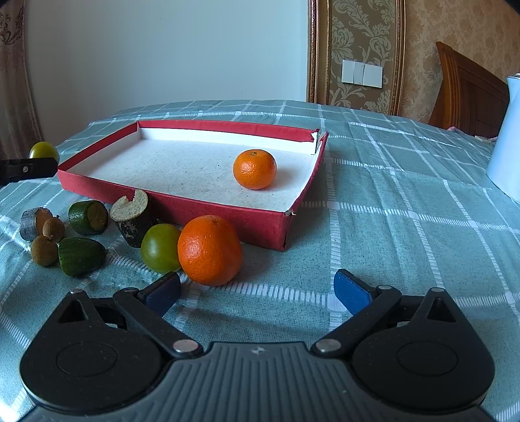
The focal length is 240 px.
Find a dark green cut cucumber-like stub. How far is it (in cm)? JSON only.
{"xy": [132, 219], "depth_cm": 16.5}
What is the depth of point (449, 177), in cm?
28.5
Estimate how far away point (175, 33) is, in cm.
66.8
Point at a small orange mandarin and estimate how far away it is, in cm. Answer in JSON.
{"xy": [254, 169], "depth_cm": 22.7}
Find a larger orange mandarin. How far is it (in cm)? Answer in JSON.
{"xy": [210, 250], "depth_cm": 13.4}
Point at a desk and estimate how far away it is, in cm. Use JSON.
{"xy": [390, 201], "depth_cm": 22.9}
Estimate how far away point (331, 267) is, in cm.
16.6
